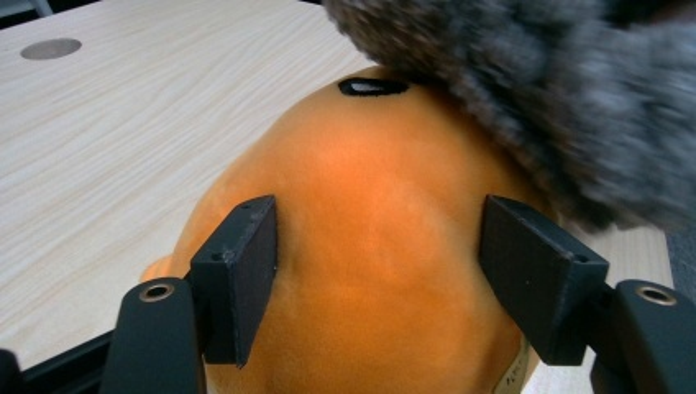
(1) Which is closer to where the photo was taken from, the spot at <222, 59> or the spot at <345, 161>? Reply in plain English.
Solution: It's the spot at <345, 161>.
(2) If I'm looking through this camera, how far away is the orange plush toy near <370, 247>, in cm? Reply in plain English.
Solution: Around 8.1 centimetres.
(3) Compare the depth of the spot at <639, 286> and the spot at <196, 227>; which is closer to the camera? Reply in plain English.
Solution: That would be the spot at <639, 286>.
